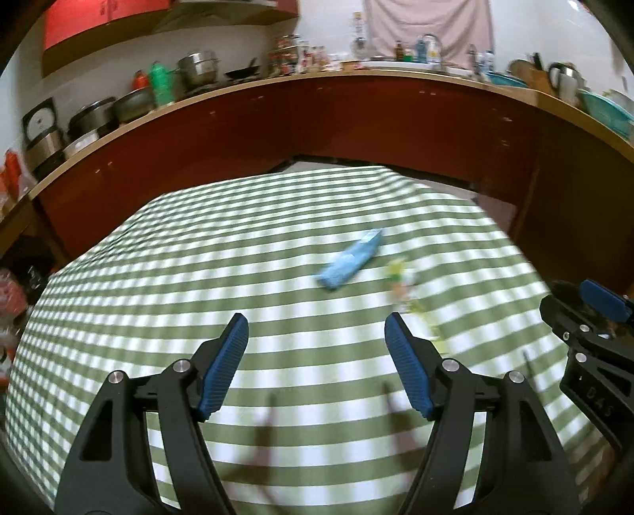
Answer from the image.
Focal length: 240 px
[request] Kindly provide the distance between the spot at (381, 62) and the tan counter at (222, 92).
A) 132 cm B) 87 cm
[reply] A) 132 cm
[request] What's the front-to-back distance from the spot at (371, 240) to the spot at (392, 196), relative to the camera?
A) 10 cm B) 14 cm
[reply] A) 10 cm
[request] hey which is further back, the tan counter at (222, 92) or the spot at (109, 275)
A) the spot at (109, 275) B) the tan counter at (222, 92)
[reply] B) the tan counter at (222, 92)
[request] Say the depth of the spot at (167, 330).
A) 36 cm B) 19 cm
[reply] B) 19 cm
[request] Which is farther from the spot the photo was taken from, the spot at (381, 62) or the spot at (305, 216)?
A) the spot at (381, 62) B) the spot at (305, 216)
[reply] A) the spot at (381, 62)
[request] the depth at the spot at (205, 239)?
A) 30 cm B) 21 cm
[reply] A) 30 cm
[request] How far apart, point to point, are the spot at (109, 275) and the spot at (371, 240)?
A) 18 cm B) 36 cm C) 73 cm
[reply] B) 36 cm
